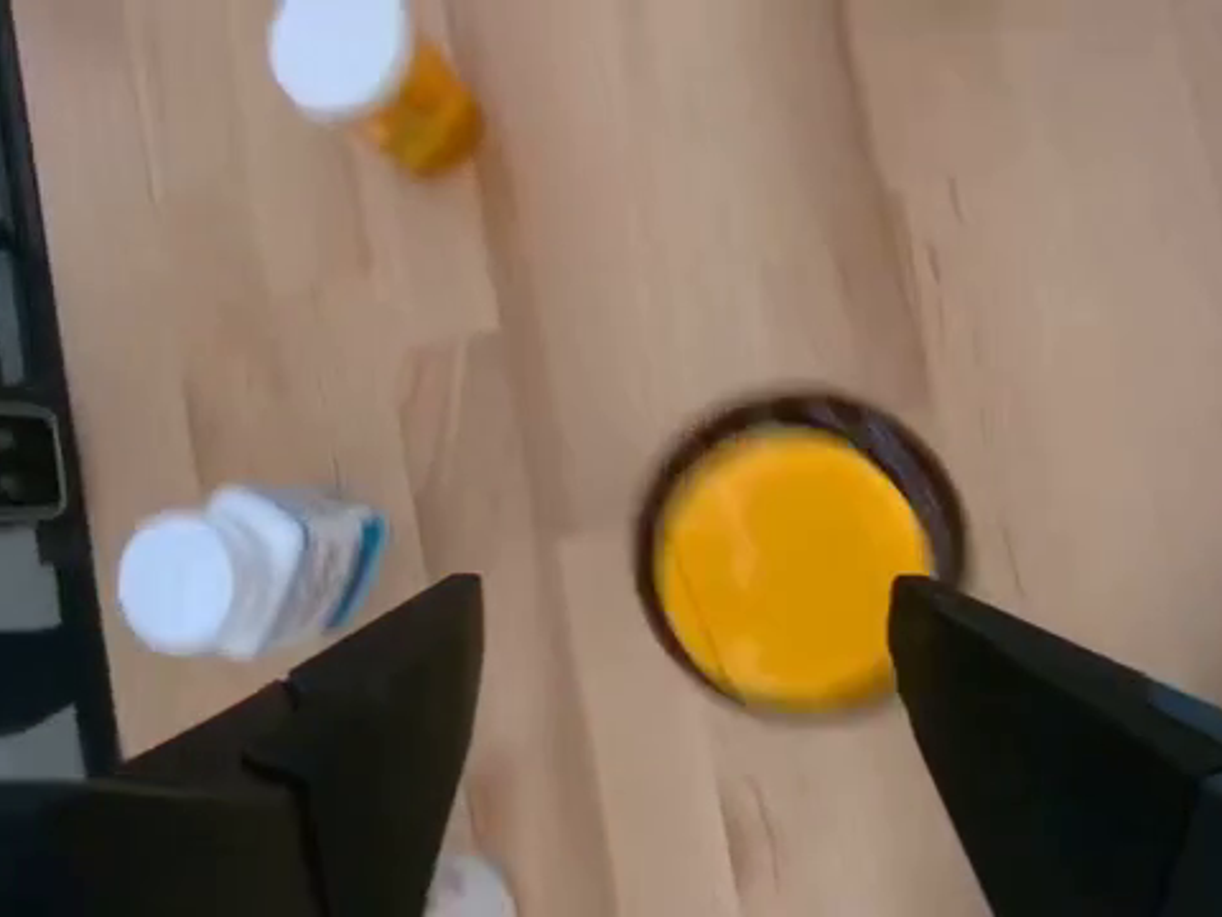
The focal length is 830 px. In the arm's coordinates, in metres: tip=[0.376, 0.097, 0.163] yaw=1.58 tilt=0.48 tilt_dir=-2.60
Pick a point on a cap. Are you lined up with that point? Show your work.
Cap: at (790, 566)
Where the gripper would land: (727, 585)
Offset right in the image: about 0.011 m
Offset up in the image: about 0.003 m
Image right, in the arm's axes = (cos(yaw), sin(yaw)) = (cos(1.58), sin(1.58)) = (-0.009, 1.000)
Image up, in the arm's axes = (-sin(yaw), cos(yaw)) = (-1.000, -0.009)
Move = offset right * image right + offset up * image up = 0.011 * (-0.009, 1.000) + 0.003 * (-1.000, -0.009) = (-0.003, 0.011) m
New position = tip + move = (0.376, 0.097) + (-0.003, 0.011) = (0.373, 0.108) m
Length of the move = sqrt((-0.003)^2 + 0.011^2) = 0.011 m
Lined up (within 0.02 m)? 0.011 < 0.02, so yes
